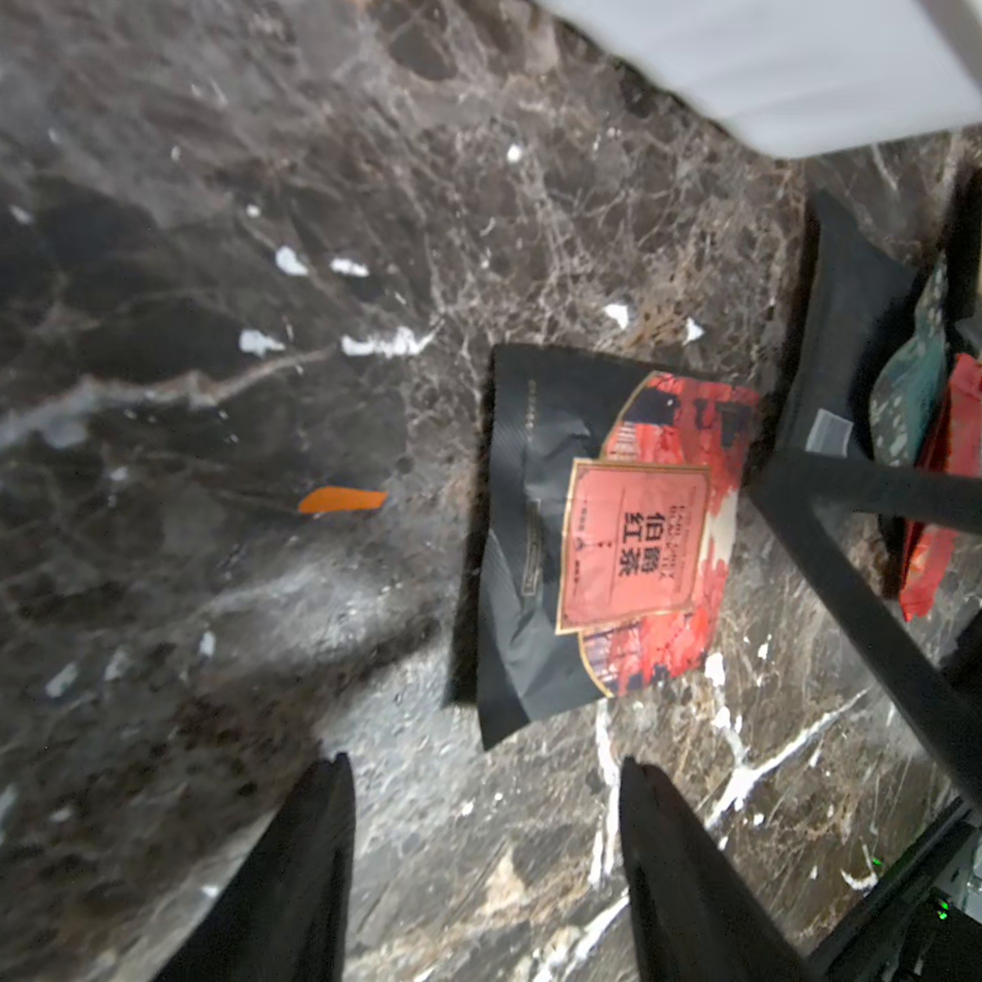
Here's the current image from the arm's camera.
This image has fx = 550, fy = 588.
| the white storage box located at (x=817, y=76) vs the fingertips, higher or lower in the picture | higher |
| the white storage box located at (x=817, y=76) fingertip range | 13.3 centimeters |
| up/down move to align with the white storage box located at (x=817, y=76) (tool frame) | up by 10.4 centimeters |
